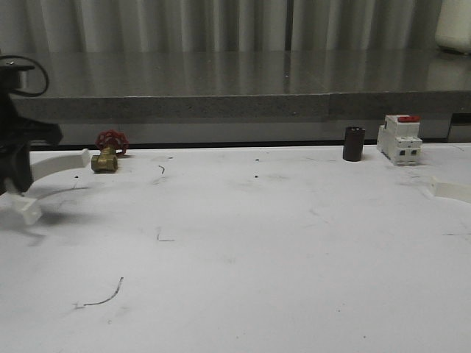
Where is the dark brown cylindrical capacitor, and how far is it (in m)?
(353, 137), 0.573 m
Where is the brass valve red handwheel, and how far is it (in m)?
(112, 143), 0.599 m
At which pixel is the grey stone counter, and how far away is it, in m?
(239, 96), 0.623 m
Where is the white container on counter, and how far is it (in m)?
(452, 31), 1.015 m
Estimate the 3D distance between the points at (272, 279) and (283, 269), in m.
0.018
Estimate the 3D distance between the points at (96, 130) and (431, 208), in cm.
55.0
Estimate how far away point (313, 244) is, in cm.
39.4
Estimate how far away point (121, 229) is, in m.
0.427
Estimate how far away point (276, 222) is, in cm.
43.4
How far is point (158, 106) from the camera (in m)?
0.619
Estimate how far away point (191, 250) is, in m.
0.387
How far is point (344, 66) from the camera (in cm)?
130.8
